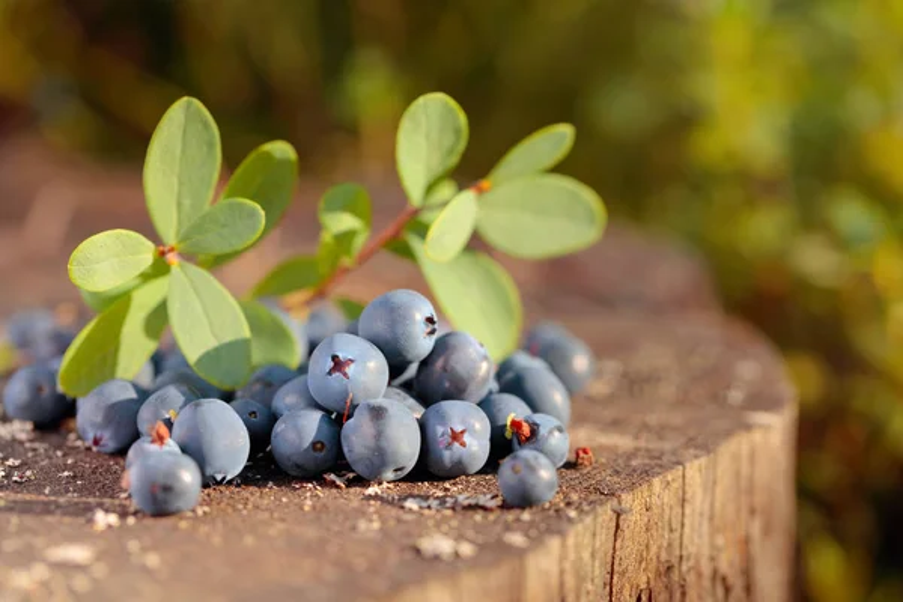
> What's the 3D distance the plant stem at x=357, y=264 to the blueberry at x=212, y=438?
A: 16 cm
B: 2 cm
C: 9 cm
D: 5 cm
D
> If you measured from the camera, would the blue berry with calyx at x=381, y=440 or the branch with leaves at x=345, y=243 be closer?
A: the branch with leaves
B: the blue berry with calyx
B
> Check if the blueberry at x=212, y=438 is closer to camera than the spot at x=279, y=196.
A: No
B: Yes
B
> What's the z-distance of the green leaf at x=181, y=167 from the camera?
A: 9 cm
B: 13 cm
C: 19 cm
C
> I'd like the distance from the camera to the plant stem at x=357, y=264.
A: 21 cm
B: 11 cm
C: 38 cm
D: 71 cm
A
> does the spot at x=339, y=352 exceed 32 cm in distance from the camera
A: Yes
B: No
B
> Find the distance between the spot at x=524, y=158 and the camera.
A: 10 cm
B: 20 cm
B
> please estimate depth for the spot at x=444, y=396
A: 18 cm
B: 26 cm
A
